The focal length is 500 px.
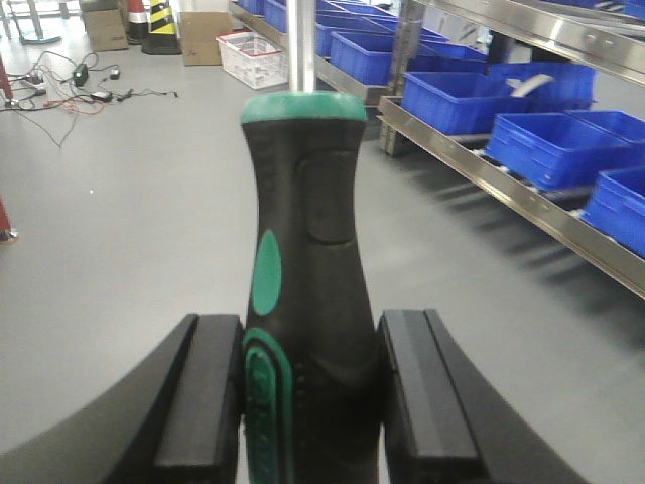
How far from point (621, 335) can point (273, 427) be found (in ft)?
6.121

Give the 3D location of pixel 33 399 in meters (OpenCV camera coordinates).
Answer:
(-0.737, 0.475, 1.328)

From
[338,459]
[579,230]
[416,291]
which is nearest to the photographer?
[338,459]

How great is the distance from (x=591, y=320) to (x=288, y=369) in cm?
186.8

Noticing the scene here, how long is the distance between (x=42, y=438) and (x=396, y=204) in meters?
2.176

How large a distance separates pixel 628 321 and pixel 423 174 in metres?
1.061

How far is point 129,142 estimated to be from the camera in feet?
8.296

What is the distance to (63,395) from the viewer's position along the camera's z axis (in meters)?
1.345

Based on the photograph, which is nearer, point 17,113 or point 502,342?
point 502,342

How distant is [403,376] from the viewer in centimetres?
9.0

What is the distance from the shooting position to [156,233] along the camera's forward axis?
193.2cm

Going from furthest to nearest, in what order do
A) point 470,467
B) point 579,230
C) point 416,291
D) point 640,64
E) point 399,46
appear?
point 399,46 → point 416,291 → point 579,230 → point 640,64 → point 470,467

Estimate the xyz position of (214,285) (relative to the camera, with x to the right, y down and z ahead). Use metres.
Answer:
(-0.335, 0.224, 1.713)

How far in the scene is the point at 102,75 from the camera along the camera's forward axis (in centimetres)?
324.8

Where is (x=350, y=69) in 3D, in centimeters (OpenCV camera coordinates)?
(19.2, -74.9, 245.2)

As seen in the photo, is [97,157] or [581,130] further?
[97,157]

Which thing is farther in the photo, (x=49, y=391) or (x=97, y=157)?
(x=97, y=157)

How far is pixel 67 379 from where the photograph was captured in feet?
4.541

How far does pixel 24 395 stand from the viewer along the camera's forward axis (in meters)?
1.335

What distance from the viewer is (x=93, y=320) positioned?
5.122 feet

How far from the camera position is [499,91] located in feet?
7.398

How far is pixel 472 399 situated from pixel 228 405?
0.135 feet

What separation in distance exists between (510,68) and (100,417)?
246.0 centimetres
